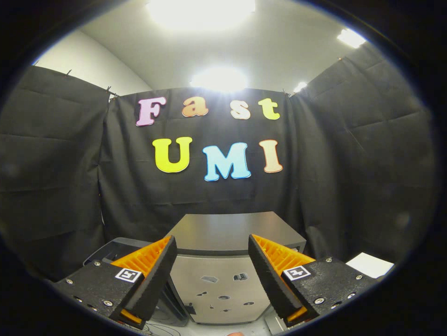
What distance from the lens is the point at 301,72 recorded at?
1814mm

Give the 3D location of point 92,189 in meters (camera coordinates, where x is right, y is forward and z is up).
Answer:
(-0.862, 0.727, -0.154)

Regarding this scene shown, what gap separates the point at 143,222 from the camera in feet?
2.77

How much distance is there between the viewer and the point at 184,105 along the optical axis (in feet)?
3.46

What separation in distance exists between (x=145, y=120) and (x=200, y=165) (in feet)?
1.87

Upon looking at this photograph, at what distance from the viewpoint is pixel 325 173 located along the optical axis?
88.1 centimetres

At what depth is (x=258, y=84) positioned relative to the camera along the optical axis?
2305mm

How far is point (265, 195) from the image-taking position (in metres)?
1.01

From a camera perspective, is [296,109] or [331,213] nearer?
[331,213]

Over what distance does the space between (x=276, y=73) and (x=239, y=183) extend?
2310 mm

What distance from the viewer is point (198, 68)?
6.406ft

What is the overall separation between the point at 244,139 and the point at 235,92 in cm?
51.0

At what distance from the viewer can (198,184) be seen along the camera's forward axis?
988 mm

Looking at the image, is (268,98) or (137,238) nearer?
(137,238)

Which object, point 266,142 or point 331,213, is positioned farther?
point 266,142

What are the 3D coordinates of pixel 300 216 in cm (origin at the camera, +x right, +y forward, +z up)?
(58.7, 99.3, -41.1)

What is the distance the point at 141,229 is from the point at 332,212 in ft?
4.17
